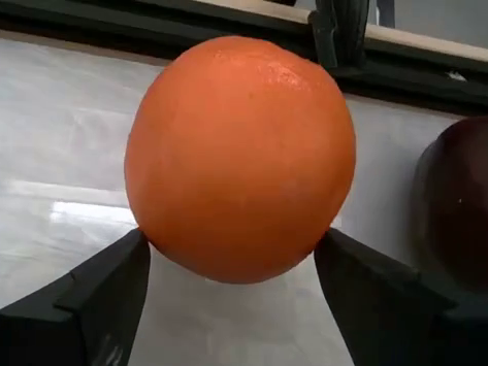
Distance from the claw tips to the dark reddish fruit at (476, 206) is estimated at 9 cm.
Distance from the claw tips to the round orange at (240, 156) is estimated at 4 cm.
